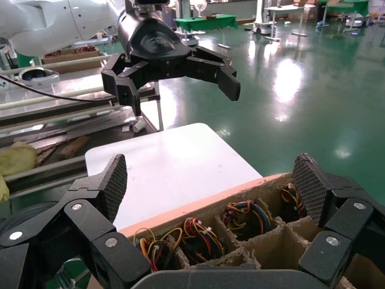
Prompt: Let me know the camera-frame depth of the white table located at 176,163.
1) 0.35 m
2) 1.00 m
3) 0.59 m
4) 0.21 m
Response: 2) 1.00 m

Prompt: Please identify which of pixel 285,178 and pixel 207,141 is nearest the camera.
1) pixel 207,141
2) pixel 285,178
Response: 2) pixel 285,178

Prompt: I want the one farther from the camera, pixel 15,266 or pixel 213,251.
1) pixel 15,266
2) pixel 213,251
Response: 2) pixel 213,251

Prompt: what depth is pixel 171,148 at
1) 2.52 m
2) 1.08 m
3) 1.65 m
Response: 2) 1.08 m

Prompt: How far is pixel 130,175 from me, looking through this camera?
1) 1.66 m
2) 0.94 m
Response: 2) 0.94 m

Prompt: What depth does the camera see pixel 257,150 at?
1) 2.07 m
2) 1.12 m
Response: 1) 2.07 m

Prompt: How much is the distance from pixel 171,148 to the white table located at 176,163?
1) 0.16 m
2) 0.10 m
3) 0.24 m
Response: 2) 0.10 m

